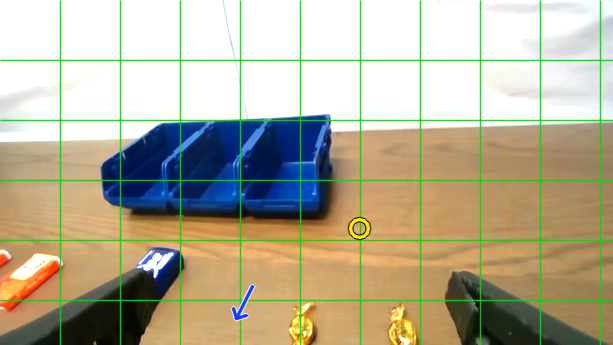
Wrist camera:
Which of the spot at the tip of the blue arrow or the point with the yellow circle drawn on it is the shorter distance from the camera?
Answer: Between the point with the yellow circle drawn on it and the spot at the tip of the blue arrow, the nearer to the camera turns out to be the spot at the tip of the blue arrow.
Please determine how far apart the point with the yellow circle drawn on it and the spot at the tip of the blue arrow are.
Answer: The point with the yellow circle drawn on it and the spot at the tip of the blue arrow sit about 167 mm from each other.
